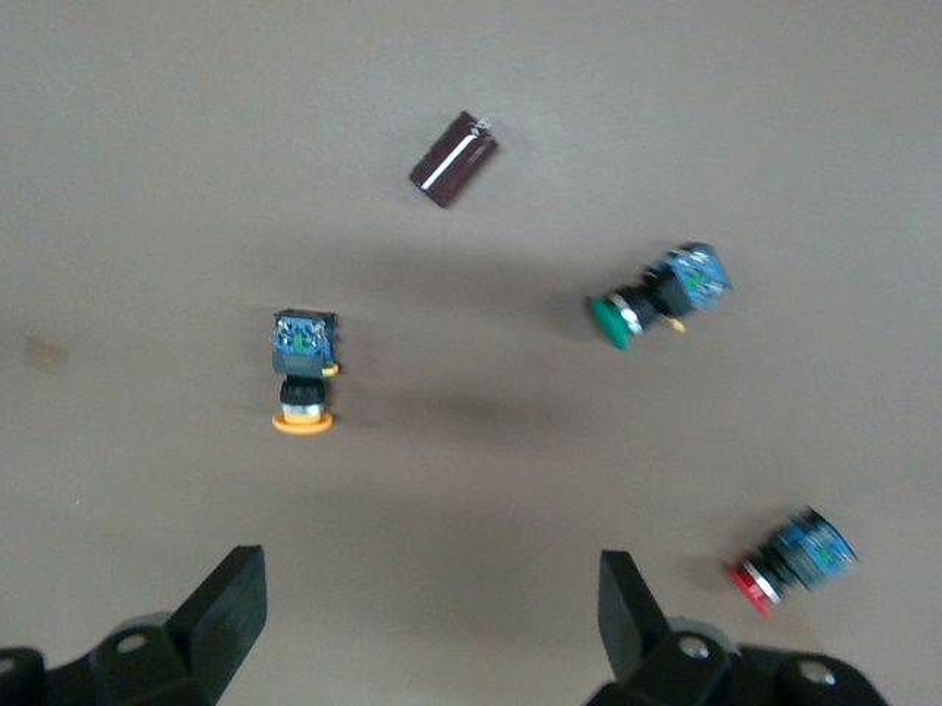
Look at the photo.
The real-world length of the red button comes to approximately 0.08 m.
The camera sees the red button at a depth of 0.40 m.
